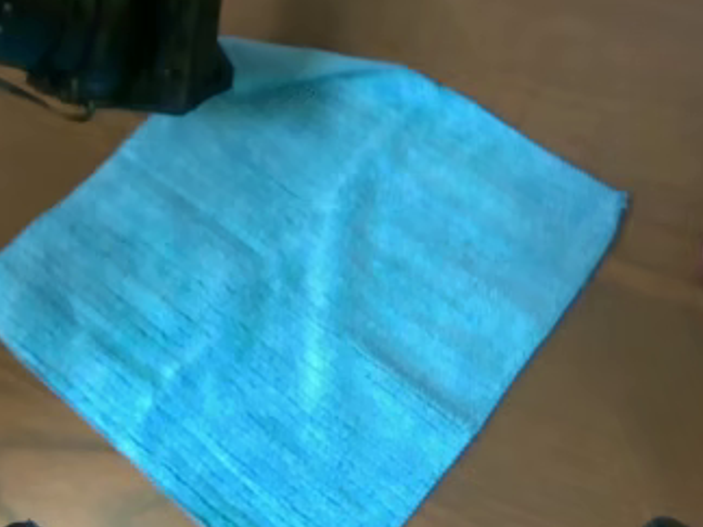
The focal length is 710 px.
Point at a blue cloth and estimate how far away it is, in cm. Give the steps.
Position in the image: (283, 300)
Edge pixels: (139, 466), (441, 88)
Size in the image = √((441 − 139)² + (466 − 88)²) = 484 px
Actual size ≈ 30.0 cm
Distance from the camera = focal length × actual size ÷ size in the image = 710 × 30.0 ÷ 484 = 44.0 cm
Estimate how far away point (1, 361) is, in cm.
42.5
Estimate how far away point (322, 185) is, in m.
0.44
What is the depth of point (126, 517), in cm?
38.7
